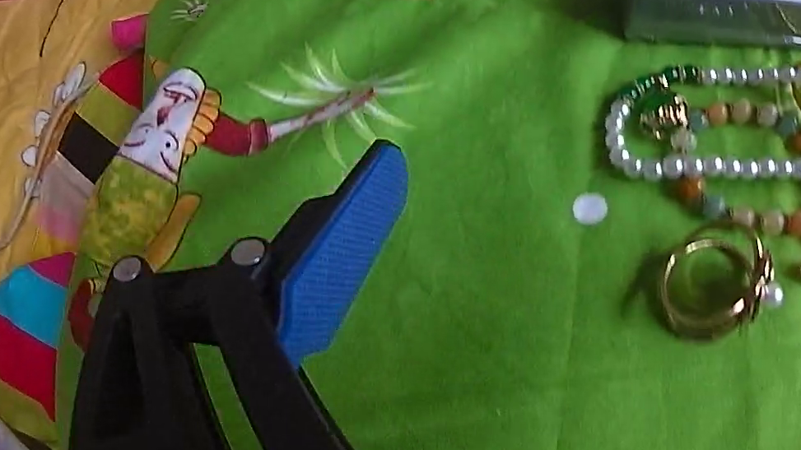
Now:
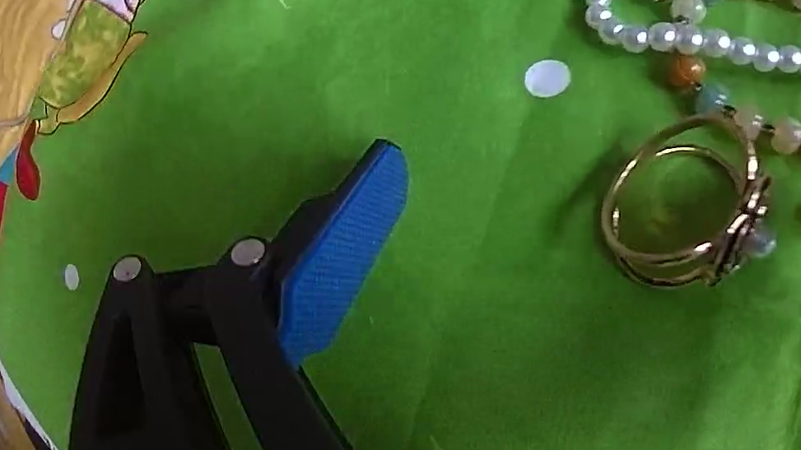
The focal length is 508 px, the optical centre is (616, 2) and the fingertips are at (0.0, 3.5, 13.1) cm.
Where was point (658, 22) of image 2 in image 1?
[666, 155]
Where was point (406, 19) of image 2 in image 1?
[462, 176]
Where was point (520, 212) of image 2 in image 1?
[594, 309]
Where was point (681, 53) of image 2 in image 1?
[688, 177]
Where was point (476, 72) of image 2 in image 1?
[532, 213]
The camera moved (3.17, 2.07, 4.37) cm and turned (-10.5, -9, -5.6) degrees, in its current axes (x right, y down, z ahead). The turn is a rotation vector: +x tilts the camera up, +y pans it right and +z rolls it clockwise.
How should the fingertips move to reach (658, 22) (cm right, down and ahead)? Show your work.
In image 1: (666, 155)
Lens distortion: small
Without the rotation = (666, 155) rotated by (10.5, 9, 5.6) degrees = (734, 68)
Parallax in x = 734 - 658 = 76 px
Pixels from centre = 734 - 616 = 118 px
Depth = (focal length * move right - pixels from centre * move ahead) / parallax = (508 * 3.17 - 118 * 4.37) / 76 = (1610.36 - 515.66) / 76 = 1094.7 / 76 = 14.4 cm
Right of the camera = (x - centre x) * depth / focal length = (658 - 616) * 14.4 / 508 = 1.2 cm
Down from the camera = (y - centre y) * depth / focal length = (22 - 2) * 14.4 / 508 = 0.6 cm
From the fingertips = (right, down, depth) - fingertips = (1.2, 0.6, 14.4) - (0.0, 3.5, 13.1) = (1.2, -2.9, 1.3) cm
Between the fingers? no
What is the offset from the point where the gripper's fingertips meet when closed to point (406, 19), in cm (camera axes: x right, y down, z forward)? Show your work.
In image 1: (462, 176)
Lens distortion: noticeable, but triangulation still works here
Without the rotation = (462, 176) rotated by (10.5, 9, 5.6) degrees = (540, 62)
Parallax in x = 540 - 406 = 134 px
Pixels from centre = 540 - 616 = -76 px
Depth = (focal length * move right - pixels from centre * move ahead) / parallax = (508 * 3.17 - (-76) * 4.37) / 134 = (1610.36 - (-332.12)) / 134 = 1942.48 / 134 = 14.5 cm
Right of the camera: about -6.4 cm
Down from the camera: about 0.5 cm
From the fingertips = (right, down, depth) - fingertips = (-6.4, 0.5, 14.5) - (0.0, 3.5, 13.1) = (-6.4, -3.0, 1.4) cm
Between the fingers? no
